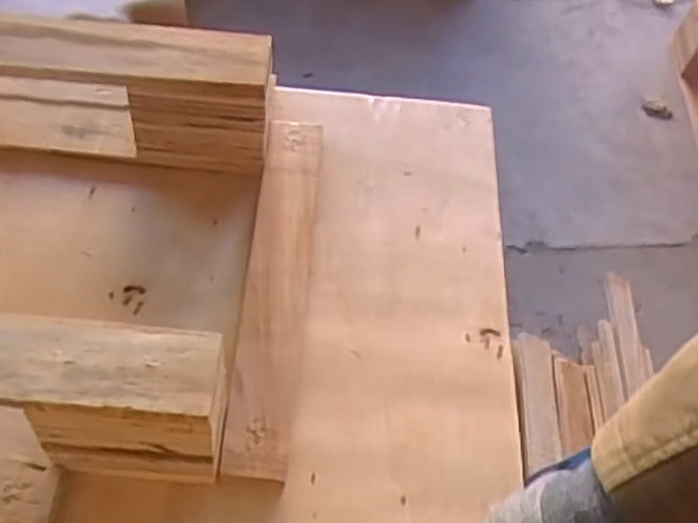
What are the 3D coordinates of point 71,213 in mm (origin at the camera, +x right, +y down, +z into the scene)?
(-248, -43, 695)

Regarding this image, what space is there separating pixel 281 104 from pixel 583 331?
0.89 metres

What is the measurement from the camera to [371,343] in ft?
2.17

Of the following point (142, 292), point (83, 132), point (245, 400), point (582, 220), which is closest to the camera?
point (245, 400)

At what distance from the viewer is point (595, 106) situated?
5.574 feet

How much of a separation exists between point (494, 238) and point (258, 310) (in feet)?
0.76

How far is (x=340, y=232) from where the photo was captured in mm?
716

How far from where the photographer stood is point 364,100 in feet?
2.63

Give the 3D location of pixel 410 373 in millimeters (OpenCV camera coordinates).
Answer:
(50, 92, 650)

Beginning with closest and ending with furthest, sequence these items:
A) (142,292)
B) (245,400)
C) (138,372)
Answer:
(138,372) → (245,400) → (142,292)

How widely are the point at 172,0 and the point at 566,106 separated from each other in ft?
3.02

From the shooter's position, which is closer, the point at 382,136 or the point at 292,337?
the point at 292,337

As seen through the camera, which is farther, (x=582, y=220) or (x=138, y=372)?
(x=582, y=220)

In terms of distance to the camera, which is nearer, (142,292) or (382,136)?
(142,292)

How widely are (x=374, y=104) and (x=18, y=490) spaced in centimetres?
48.7

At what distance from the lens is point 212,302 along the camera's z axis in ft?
2.19

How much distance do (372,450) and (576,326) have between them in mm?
941

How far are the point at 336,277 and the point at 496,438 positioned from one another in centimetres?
18.9

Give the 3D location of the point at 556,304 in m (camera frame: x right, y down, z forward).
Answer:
(0.381, 0.080, 1.470)

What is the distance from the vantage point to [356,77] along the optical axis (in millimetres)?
1708

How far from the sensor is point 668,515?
390 millimetres

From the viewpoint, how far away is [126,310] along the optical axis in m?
0.65

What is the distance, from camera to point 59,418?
49.1cm
